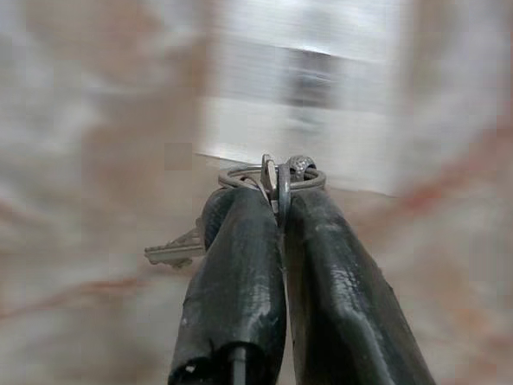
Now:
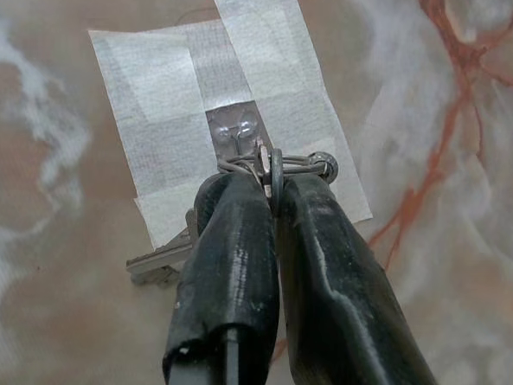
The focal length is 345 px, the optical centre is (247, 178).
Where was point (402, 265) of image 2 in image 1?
[370, 224]
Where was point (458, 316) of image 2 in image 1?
[393, 280]
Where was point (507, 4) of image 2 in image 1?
out of view
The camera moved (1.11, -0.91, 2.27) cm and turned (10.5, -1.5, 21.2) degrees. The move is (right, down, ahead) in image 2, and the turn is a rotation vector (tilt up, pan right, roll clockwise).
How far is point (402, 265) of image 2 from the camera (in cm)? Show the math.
Match in image 1: (370, 224)
Lens distortion: small
Without the rotation = (370, 224) rotated by (-10.5, 1.5, -21.2) degrees = (404, 238)
Parallax in y = 238 - 265 = -27 px
Pixels from centre = 238 - 178 = 60 px
Depth = (focal length * move down - pixels from centre * move ahead) / parallax = (345 * (-0.91) - 60 * 2.27) / (-27) = (-313.95 - 136.2) / (-27) = -450.15 / (-27) = 16.7 cm
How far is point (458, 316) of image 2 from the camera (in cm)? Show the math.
Match in image 1: (393, 280)
Lens distortion: small
Without the rotation = (393, 280) rotated by (-10.5, 1.5, -21.2) degrees = (454, 286)
Parallax in y = 286 - 316 = -30 px
Pixels from centre = 286 - 178 = 108 px
Depth = (focal length * move down - pixels from centre * move ahead) / parallax = (345 * (-0.91) - 108 * 2.27) / (-30) = (-313.95 - 245.16) / (-30) = -559.11 / (-30) = 18.6 cm
